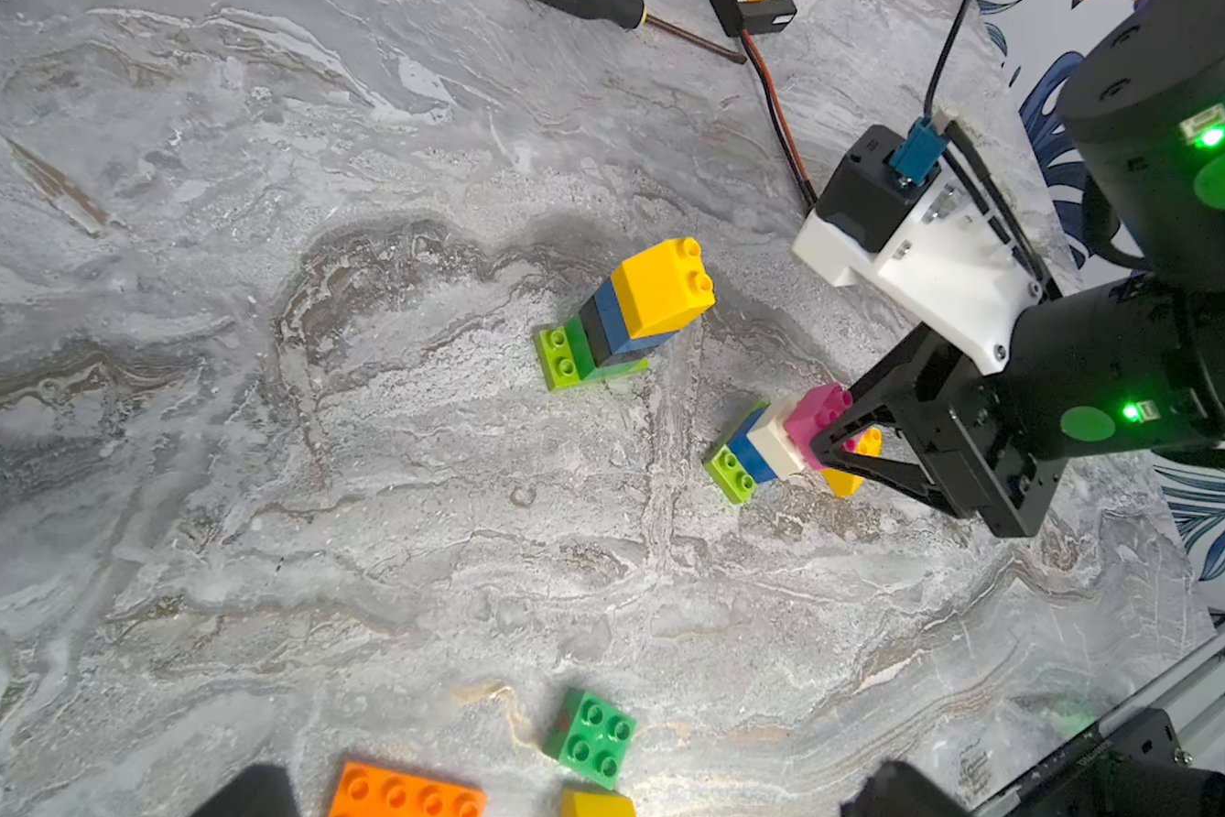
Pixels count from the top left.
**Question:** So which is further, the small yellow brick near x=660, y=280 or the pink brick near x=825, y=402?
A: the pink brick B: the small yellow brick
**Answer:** A

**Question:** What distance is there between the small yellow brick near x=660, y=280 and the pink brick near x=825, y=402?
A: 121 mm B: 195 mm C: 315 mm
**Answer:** A

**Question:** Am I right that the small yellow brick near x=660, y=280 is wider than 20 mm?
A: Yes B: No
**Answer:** A

